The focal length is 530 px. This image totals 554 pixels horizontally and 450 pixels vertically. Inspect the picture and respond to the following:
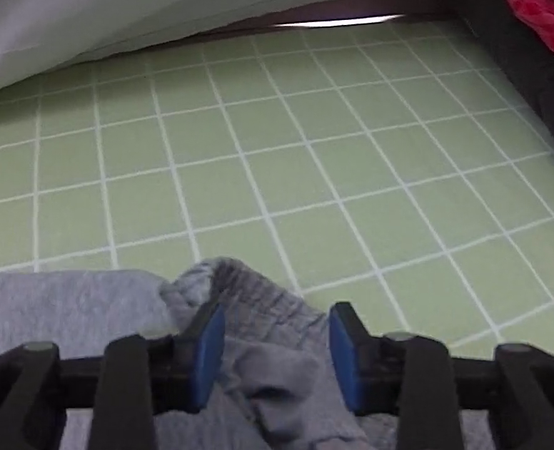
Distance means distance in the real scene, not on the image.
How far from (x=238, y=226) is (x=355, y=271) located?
5.9 cm

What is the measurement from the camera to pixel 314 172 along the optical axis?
28.0 centimetres

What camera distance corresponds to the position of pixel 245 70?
340mm

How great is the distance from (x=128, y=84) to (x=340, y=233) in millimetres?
174

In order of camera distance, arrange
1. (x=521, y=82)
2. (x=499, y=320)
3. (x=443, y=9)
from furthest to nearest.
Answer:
(x=443, y=9) > (x=521, y=82) > (x=499, y=320)

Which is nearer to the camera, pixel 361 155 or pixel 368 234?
pixel 368 234

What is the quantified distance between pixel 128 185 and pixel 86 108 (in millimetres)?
78

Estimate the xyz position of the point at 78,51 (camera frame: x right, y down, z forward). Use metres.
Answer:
(-0.119, -0.102, 0.292)

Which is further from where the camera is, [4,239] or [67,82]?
[67,82]

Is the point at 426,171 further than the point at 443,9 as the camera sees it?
No

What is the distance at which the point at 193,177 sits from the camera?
0.272m

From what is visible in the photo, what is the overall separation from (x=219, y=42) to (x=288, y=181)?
0.476 feet

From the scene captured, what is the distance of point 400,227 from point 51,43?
215 millimetres

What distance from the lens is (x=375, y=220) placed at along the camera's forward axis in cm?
25.9

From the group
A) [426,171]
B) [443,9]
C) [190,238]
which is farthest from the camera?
[443,9]

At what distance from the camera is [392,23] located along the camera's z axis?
1.294ft

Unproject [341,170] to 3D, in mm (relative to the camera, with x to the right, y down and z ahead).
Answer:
(34, -29, 281)

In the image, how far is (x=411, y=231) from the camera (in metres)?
0.255

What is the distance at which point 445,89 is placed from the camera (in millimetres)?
339

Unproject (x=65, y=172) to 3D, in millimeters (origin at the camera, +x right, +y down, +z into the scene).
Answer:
(-114, -27, 271)

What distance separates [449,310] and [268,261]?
8.4 centimetres

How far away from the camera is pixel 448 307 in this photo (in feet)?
0.742

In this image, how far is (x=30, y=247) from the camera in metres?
0.237
